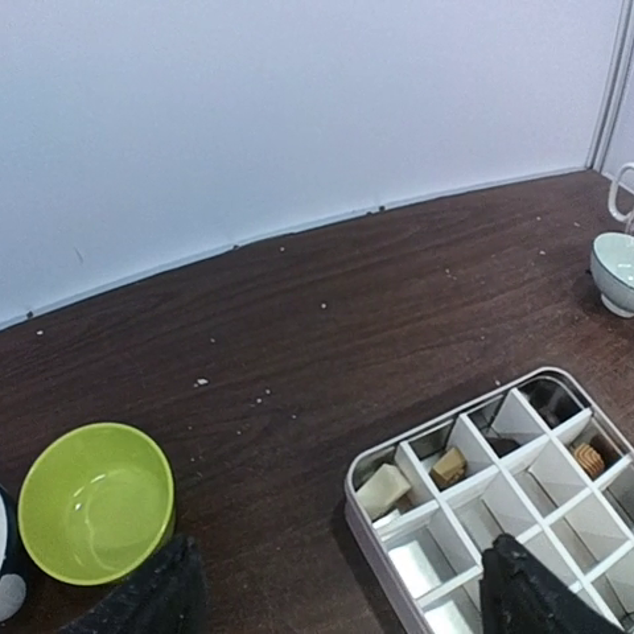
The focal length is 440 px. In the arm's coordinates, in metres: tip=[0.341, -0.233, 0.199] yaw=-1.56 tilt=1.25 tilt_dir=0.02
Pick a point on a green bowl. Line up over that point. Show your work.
Green bowl: at (97, 499)
Spot straight below the gripper: below the picture
Offset right in the picture ≈ -0.179 m
Offset up in the picture ≈ 0.083 m
Picture right, in the arm's axes = (cos(yaw), sin(yaw)) = (cos(-1.56), sin(-1.56)) = (0.011, -1.000)
Picture up, in the arm's axes = (-sin(yaw), cos(yaw)) = (1.000, 0.011)
Move = offset right × picture right + offset up × picture up = -0.179 × (0.011, -1.000) + 0.083 × (1.000, 0.011) = (0.081, 0.180) m
Goal = tip + move = (0.341, -0.233) + (0.081, 0.180) = (0.422, -0.053) m
Length of the move = √(0.081² + 0.180²) = 0.197 m
Already lined up (within 0.02 m)? 0.197 ≥ 0.02, so no
